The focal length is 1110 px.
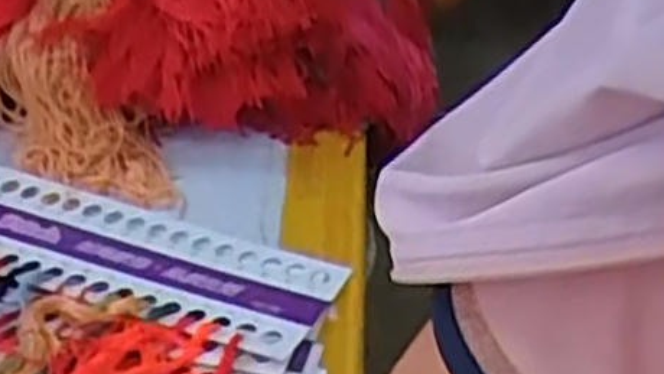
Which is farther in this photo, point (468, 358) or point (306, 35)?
point (306, 35)

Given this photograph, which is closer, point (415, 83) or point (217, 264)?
point (217, 264)

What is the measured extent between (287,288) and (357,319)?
0.143 ft

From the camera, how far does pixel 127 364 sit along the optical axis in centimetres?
49.1

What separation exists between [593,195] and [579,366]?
0.182 ft

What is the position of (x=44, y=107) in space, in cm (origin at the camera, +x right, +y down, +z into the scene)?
(-16.9, -4.6, 65.3)

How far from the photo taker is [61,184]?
24.67 inches

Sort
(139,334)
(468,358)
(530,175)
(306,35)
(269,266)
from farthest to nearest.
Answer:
(306,35), (269,266), (139,334), (468,358), (530,175)

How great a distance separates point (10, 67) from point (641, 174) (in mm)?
505

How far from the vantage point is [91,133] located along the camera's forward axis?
64.6 centimetres

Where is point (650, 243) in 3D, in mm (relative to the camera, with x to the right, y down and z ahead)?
(68, 12, 238)

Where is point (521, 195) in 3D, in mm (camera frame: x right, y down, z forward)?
(44, 2, 262)

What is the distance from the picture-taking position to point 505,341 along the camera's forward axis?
293 millimetres

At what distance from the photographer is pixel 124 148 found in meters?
0.647

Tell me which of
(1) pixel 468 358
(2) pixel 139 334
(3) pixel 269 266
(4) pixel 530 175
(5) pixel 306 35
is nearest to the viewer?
(4) pixel 530 175

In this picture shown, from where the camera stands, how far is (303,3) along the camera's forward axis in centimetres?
66.6

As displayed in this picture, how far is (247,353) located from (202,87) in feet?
0.649

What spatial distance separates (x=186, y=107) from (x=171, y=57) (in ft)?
0.099

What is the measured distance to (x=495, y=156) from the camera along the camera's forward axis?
0.283 meters

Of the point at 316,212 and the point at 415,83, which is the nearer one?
the point at 316,212

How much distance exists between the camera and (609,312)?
0.871 ft

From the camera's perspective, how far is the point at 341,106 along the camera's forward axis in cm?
68.0

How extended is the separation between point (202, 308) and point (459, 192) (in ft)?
0.881
